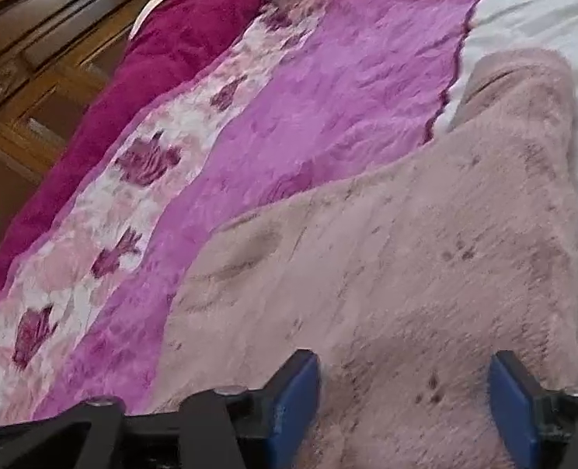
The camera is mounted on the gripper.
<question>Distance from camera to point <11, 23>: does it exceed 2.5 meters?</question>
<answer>No.</answer>
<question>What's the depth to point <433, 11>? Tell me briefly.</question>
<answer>Looks like 0.645 meters.</answer>
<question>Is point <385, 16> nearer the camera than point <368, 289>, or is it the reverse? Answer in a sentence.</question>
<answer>Point <368, 289> is nearer.</answer>
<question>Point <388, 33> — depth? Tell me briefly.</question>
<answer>Maybe 0.697 meters.</answer>
